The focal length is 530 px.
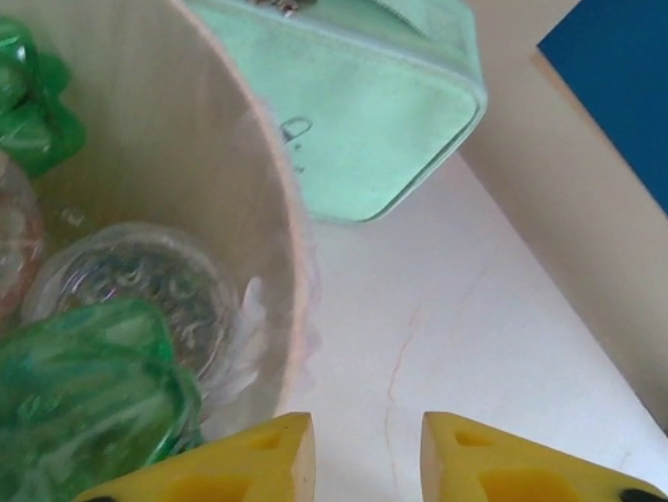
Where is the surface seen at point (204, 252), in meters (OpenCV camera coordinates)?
(-0.041, 0.000, 0.171)

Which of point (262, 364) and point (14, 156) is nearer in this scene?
point (262, 364)

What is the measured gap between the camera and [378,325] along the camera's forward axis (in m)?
0.505

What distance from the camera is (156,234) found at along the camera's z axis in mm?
168

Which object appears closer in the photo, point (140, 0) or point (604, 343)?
point (140, 0)

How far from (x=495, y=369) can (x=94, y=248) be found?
461 mm

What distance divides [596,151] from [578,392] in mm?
269

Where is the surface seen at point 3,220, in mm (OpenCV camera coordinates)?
(-95, -9, 155)

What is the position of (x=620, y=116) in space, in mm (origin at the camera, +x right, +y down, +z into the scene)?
(306, -144, 546)

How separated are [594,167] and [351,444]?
410 mm

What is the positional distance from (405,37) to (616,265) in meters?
0.439

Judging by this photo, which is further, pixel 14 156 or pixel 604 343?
pixel 604 343

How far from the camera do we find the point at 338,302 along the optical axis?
0.497 meters

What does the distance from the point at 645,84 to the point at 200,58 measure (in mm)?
495

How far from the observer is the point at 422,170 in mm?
433

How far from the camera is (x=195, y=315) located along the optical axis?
16.6 centimetres

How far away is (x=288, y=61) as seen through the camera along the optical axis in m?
0.318

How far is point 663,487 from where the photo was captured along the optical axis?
0.562 meters

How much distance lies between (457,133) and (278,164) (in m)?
0.253

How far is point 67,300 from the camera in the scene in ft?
0.513

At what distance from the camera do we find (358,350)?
486 millimetres

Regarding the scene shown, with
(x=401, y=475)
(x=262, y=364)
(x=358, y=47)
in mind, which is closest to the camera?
(x=262, y=364)

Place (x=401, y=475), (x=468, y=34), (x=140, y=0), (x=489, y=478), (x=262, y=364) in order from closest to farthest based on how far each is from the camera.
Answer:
(x=489, y=478), (x=262, y=364), (x=140, y=0), (x=468, y=34), (x=401, y=475)
